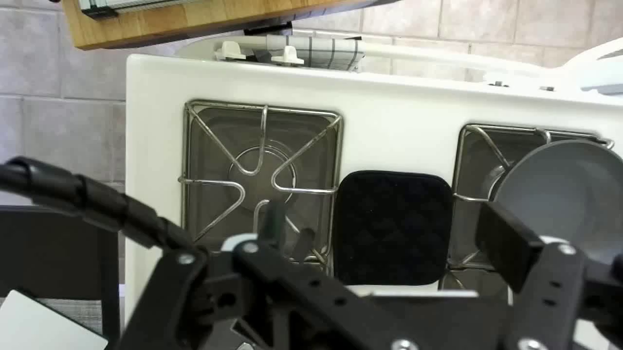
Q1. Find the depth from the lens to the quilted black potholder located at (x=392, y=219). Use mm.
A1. 511

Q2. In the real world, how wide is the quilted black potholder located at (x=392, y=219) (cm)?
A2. 16.9

